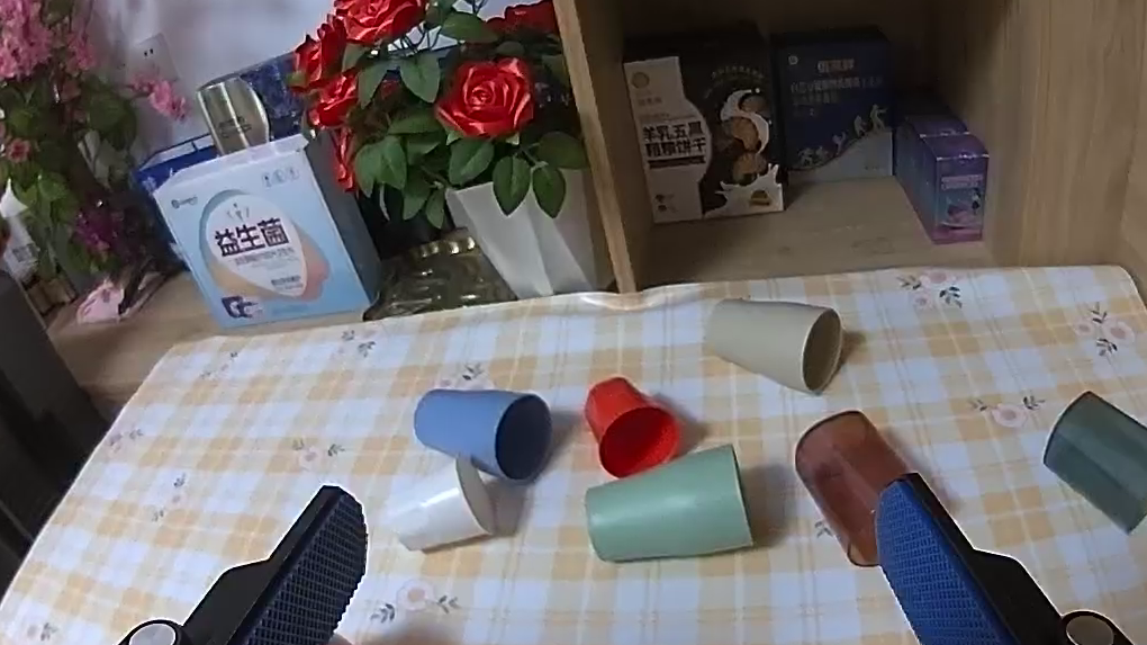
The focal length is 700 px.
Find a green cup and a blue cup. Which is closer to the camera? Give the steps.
Green cup: pixel (678, 510), depth ≈ 42.7 cm
Blue cup: pixel (497, 429), depth ≈ 50.4 cm
Depths: 42.7 < 50.4
Answer: green cup
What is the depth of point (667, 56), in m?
0.76
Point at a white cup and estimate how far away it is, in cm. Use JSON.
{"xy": [446, 505], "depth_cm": 46.8}
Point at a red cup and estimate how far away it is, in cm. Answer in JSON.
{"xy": [634, 435], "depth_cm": 52.7}
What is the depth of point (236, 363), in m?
0.77
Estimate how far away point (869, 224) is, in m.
0.80
